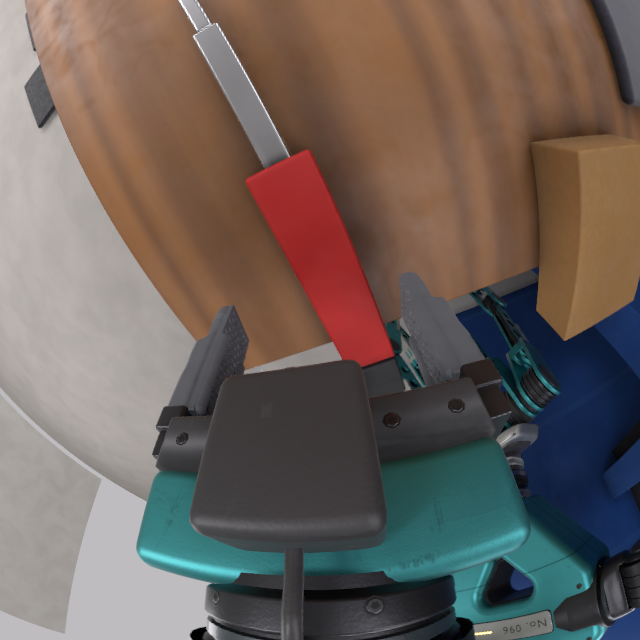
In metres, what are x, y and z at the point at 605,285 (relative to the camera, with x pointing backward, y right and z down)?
(-0.141, 0.240, -0.029)

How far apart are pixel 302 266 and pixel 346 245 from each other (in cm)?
2.7

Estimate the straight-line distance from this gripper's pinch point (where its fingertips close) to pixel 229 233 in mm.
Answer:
81

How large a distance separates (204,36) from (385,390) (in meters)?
0.264

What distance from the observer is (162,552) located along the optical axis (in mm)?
41

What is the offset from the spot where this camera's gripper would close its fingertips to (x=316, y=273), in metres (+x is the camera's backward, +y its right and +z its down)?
(0.005, -0.001, -0.020)

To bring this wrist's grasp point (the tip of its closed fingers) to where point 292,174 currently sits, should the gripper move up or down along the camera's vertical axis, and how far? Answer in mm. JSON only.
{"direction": "up", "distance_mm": 65}

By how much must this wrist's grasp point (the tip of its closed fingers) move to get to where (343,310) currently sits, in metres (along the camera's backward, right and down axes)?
(-0.010, 0.015, 0.000)

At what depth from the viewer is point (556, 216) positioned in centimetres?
13.9

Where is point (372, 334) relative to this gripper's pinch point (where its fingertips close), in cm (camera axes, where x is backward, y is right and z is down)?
(-2.2, 3.5, 1.6)

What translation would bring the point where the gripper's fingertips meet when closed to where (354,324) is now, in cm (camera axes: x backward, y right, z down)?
(-1.7, 2.3, 0.9)

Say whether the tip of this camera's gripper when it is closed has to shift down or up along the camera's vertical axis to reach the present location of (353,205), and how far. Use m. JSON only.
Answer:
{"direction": "up", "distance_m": 0.067}

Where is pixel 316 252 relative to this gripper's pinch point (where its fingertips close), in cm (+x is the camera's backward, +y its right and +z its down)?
(1.2, -0.1, -3.0)

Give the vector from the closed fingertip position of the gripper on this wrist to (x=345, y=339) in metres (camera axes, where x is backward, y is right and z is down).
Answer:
(-0.024, 0.017, 0.019)

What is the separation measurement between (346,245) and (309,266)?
0.93 inches

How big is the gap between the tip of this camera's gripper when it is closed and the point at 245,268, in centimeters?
6.8

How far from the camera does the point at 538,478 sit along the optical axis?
569 mm

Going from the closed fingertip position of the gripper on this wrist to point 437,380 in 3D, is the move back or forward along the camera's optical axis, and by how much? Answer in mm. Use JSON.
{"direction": "back", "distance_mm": 56}

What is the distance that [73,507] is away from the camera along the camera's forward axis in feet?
7.718

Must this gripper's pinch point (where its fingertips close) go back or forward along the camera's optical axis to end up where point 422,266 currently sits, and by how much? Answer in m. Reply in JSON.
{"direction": "forward", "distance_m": 0.032}
